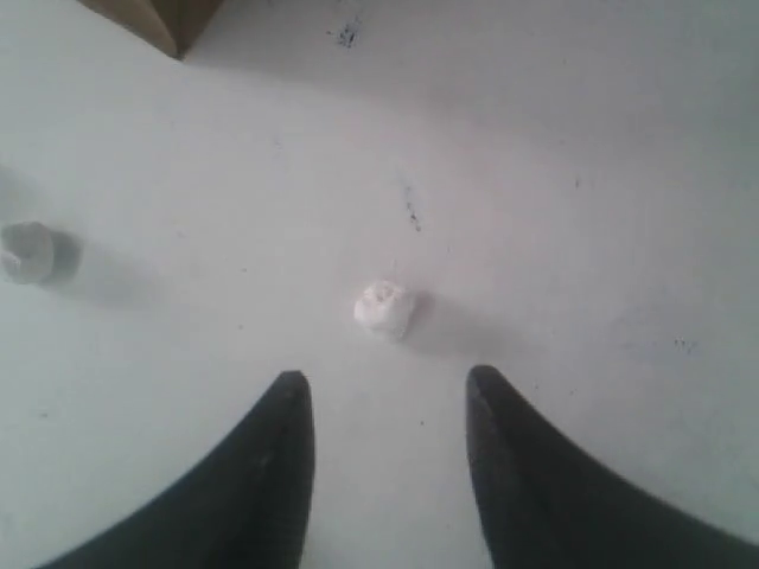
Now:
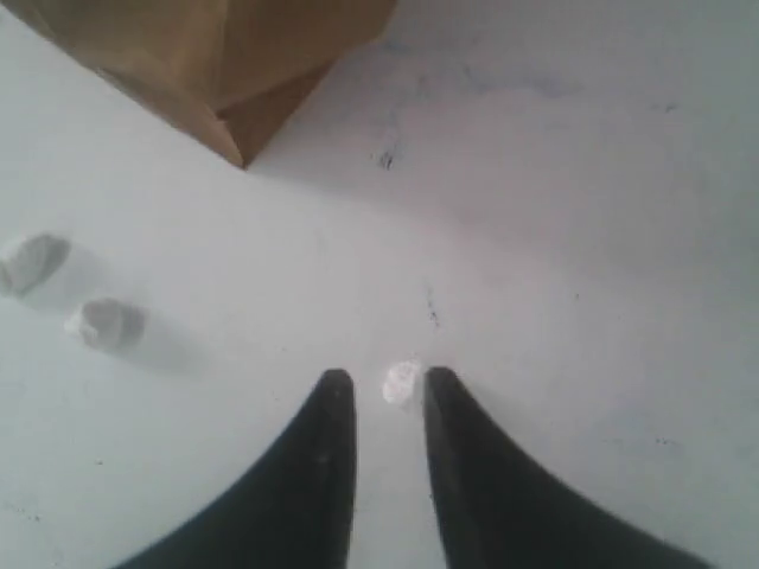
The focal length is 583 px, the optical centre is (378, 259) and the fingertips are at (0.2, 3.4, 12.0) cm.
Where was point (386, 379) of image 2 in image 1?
[361, 298]
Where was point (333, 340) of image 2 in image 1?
[298, 258]
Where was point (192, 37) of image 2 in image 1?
out of view
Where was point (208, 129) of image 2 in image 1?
[137, 11]
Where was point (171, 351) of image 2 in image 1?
[112, 281]
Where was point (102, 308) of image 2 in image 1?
[26, 234]
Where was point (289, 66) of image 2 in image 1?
out of view
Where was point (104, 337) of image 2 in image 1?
[30, 266]
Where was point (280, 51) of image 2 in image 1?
out of view
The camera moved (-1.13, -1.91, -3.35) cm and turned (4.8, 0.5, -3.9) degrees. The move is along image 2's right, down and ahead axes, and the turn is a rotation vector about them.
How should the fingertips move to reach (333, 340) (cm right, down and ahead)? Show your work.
In image 1: (298, 258)
Lens distortion: small
Corrected for the turn = (298, 258) rotated by (-4.8, -0.5, 3.9) degrees = (291, 301)
Shift in x = 291 - 333 = -42 px
Pixels from centre = 291 - 378 = -87 px
Depth = (focal length * move right - pixels from centre * move ahead) / shift = (583 * (-1.13) - (-87) * (-3.35)) / (-42) = (-658.79 - 291.45) / (-42) = -950.24 / (-42) = 22.6 cm
Right of the camera = (x - centre x) * depth / focal length = (333 - 378) * 22.6 / 583 = -1.7 cm
Down from the camera = (y - centre y) * depth / focal length = (340 - 259) * 22.6 / 583 = 3.1 cm
From the fingertips = (right, down, depth) - fingertips = (-1.7, 3.1, 22.6) - (0.2, 3.4, 12.0) = (-1.9, -0.3, 10.6) cm
Between the fingers? no
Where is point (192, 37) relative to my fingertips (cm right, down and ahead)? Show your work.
In image 1: out of view, so can't triangulate
Estimated depth: about 16.4 cm
Right of the camera = (x - centre x) * depth / focal length = (192 - 378) * 16.4 / 583 = -5.2 cm
Down from the camera = (y - centre y) * depth / focal length = (37 - 259) * 16.4 / 583 = -6.2 cm
From the fingertips = (right, down, depth) - fingertips = (-5.2, -6.2, 16.4) - (0.2, 3.4, 12.0) = (-5.4, -9.6, 4.4) cm
Between the fingers? no
